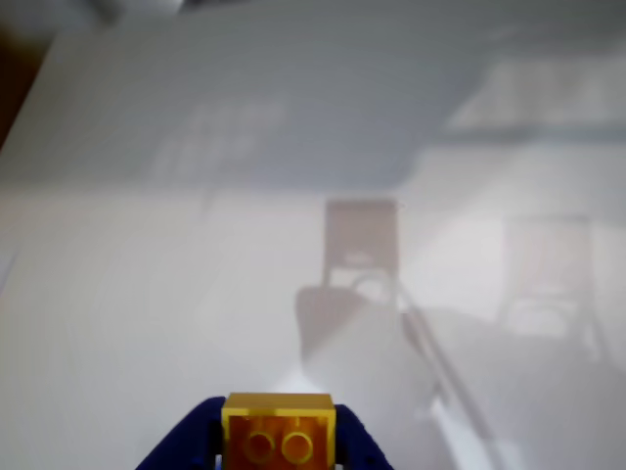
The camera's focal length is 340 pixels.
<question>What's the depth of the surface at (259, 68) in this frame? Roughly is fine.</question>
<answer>334 mm</answer>
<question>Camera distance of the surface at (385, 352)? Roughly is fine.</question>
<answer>234 mm</answer>
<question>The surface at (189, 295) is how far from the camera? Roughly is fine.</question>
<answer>292 mm</answer>
